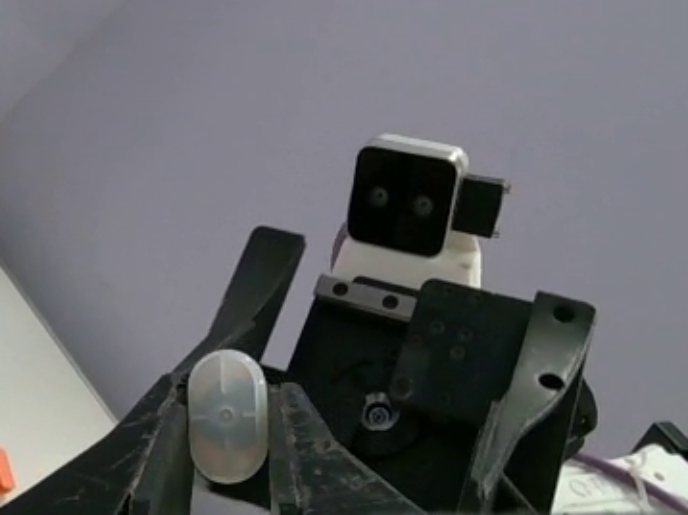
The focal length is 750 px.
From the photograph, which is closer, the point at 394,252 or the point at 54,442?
the point at 394,252

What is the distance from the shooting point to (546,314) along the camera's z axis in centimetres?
26.3

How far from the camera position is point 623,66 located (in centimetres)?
85.7

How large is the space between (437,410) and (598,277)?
0.627 meters

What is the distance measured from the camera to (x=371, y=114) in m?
0.891

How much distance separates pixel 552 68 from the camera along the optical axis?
2.847 ft

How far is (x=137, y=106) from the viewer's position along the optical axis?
934mm

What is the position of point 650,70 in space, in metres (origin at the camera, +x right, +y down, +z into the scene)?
(0.324, -0.198, 0.853)

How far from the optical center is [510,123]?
0.868m

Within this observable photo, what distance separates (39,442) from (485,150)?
56.4cm

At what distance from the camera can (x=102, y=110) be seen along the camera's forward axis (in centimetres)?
94.0

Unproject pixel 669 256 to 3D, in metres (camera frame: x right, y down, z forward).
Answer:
(0.340, 0.001, 0.832)

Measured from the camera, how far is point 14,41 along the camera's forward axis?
0.867m

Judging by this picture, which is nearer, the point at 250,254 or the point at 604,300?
the point at 250,254

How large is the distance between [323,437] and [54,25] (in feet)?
3.002

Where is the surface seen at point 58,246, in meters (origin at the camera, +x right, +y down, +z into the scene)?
(-0.364, -0.014, 0.930)

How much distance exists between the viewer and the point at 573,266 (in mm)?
844

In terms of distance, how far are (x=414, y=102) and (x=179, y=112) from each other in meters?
0.284

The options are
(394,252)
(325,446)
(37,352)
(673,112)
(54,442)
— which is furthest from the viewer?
(673,112)

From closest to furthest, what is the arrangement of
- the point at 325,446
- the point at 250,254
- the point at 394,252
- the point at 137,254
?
the point at 325,446, the point at 250,254, the point at 394,252, the point at 137,254

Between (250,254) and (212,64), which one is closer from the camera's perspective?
(250,254)

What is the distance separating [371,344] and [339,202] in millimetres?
604

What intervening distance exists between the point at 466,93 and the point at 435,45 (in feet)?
0.218
